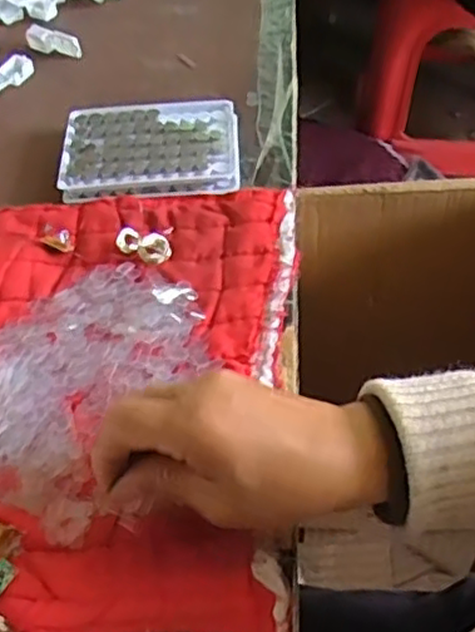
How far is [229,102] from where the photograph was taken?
1.913ft

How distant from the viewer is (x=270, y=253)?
0.488 metres

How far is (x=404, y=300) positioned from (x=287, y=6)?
0.379 metres

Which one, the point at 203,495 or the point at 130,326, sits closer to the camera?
the point at 203,495

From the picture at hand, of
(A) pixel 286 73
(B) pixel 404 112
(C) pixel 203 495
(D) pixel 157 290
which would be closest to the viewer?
(C) pixel 203 495

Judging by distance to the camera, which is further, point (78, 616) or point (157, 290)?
point (157, 290)

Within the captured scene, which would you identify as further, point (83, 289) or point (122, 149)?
point (122, 149)

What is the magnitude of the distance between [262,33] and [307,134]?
78.1cm

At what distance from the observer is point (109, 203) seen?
1.728 feet

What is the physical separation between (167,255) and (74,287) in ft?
0.215

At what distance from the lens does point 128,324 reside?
1.475 feet

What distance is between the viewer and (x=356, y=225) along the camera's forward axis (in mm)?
865

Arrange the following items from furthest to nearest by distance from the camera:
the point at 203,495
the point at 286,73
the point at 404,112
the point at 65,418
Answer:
the point at 404,112
the point at 286,73
the point at 65,418
the point at 203,495

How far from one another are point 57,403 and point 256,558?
14.6 centimetres

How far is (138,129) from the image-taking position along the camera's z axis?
1.849 feet

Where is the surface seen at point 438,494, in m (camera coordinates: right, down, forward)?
(0.090, 0.080, 0.328)

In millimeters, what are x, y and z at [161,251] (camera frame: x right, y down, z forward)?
(-52, -44, 494)

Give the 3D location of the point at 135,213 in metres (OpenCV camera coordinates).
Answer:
(-0.071, -0.071, 0.510)

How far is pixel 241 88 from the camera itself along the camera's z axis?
61.7cm

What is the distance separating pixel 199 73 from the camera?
0.644 metres

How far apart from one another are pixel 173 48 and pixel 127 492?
0.454 metres

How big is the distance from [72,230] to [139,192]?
0.056 meters

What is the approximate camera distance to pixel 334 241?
2.891ft
